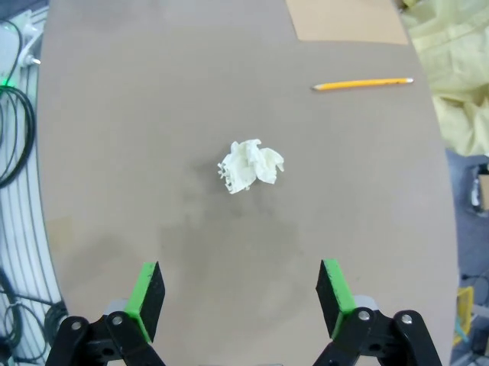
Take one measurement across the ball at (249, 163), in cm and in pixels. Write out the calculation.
Real size ~ 7.2 cm
Endpoints: (219, 171), (281, 155)
Size in the image = sqrt((281 - 219)**2 + (171 - 155)**2) = 64 px
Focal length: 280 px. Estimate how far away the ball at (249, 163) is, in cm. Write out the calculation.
Distance = focal length * real size / size in the image = 280 * 7.2 / 64 = 31.5 cm
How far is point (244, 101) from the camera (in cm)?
32.7
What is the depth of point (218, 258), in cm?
31.6
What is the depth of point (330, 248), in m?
0.33
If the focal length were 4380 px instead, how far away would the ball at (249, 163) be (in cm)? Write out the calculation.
Distance = focal length * real size / size in the image = 4380 * 7.2 / 64 = 492.8 cm
